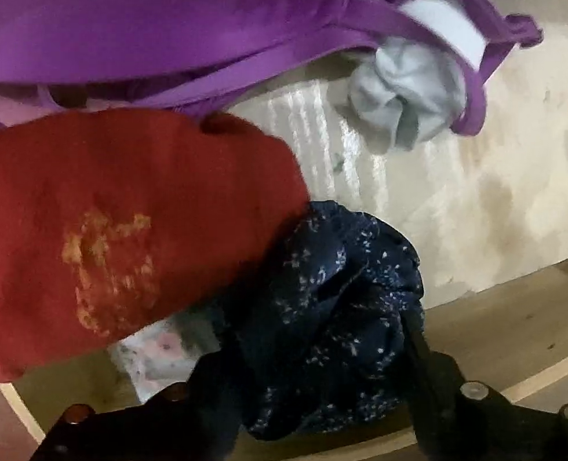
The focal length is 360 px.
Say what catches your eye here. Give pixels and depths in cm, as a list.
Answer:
- red garment (57, 238): 6.6 cm

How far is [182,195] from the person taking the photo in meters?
0.085

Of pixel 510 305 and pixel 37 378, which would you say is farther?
pixel 510 305

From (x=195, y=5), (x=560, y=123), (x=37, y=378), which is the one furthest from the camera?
(x=560, y=123)

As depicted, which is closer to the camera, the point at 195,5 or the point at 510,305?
the point at 195,5

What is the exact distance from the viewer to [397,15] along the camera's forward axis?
88 mm

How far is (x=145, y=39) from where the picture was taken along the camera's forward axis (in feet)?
0.267

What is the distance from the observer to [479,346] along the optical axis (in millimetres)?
123

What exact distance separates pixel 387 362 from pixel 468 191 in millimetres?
93

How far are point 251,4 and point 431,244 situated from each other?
4.83 inches

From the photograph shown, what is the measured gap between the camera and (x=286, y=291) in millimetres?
97

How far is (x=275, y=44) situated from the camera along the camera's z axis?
0.329 feet

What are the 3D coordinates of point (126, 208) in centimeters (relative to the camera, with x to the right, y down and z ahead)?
(-3.6, -0.5, 7.6)

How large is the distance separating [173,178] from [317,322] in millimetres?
55

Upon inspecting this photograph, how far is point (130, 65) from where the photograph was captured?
82 millimetres

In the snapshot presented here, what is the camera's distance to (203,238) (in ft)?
0.293

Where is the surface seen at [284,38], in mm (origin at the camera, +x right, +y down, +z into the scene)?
(-1, -60, 100)

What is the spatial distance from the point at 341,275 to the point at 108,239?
0.067 metres
